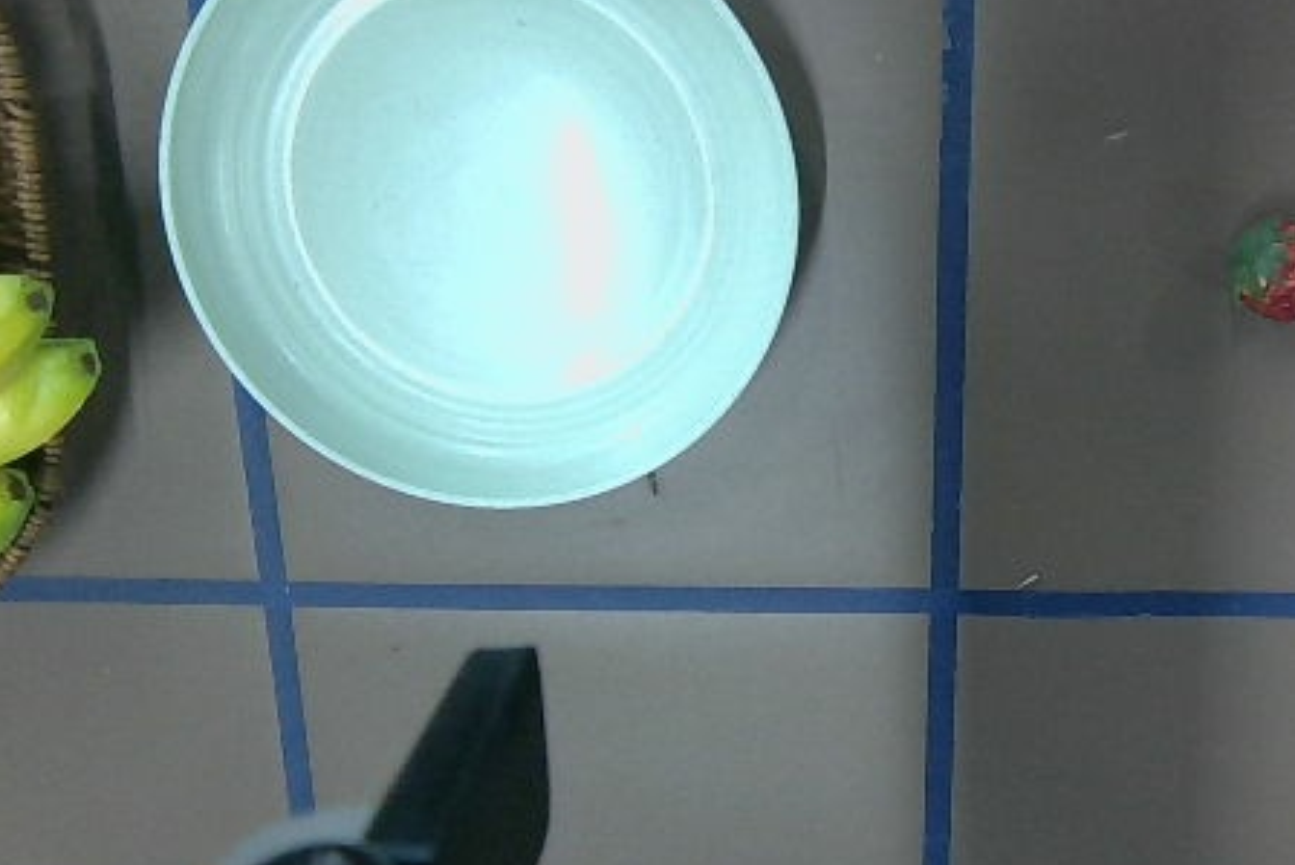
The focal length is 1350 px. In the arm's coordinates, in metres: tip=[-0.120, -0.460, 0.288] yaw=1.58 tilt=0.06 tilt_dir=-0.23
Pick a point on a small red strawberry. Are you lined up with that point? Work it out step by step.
Small red strawberry: pixel (1284, 273)
Where the gripper would land: (918, 229)
Gap right in the image ≈ 0.111 m
Gap up in the image ≈ -0.009 m
Image right, in the arm's axes = (cos(yaw), sin(yaw)) = (cos(1.58), sin(1.58)) = (-0.009, 1.000)
Image up, in the arm's axes = (-sin(yaw), cos(yaw)) = (-1.000, -0.009)
Move = gap right × image right + gap up × image up = 0.111 × (-0.009, 1.000) + (-0.009) × (-1.000, -0.009) = (0.008, 0.111) m
Goal = tip + move = (-0.120, -0.460) + (0.008, 0.111) = (-0.112, -0.349) m
Distance to move = √(0.008² + 0.111²) = 0.111 m
Lined up (within 0.02 m)? 0.111 ≥ 0.02, so no
